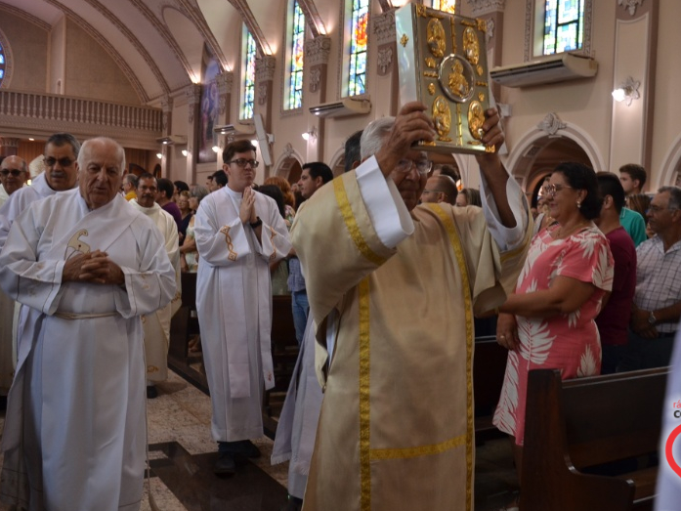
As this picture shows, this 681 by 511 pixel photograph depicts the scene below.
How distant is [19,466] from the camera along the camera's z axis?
3.15m

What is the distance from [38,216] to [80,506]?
1.18 m

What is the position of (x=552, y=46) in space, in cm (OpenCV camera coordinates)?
(326, -322, 1136)

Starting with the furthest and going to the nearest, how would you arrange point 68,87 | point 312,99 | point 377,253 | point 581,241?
1. point 68,87
2. point 312,99
3. point 581,241
4. point 377,253

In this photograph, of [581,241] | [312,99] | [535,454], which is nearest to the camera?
[535,454]

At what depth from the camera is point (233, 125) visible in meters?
19.5

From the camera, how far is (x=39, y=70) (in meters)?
24.3

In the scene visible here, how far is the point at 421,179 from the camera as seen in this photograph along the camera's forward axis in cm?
215

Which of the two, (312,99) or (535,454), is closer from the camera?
(535,454)

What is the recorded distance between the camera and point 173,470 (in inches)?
165

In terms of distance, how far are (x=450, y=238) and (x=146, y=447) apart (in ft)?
5.80

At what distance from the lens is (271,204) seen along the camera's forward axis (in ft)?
15.5

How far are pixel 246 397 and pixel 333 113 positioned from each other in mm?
11664

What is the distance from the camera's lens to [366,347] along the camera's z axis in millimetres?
2043

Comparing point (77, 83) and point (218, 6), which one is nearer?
point (218, 6)

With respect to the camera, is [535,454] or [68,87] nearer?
[535,454]

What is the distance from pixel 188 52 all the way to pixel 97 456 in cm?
2024

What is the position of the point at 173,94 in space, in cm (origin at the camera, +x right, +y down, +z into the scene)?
(-529, -510, 2340)

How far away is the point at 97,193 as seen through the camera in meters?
3.04

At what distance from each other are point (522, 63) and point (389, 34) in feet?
11.6

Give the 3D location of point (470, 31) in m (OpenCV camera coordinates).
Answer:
(0.35, -0.61, 2.01)

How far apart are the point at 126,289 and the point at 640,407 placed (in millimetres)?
2079

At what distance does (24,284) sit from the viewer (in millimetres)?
2979
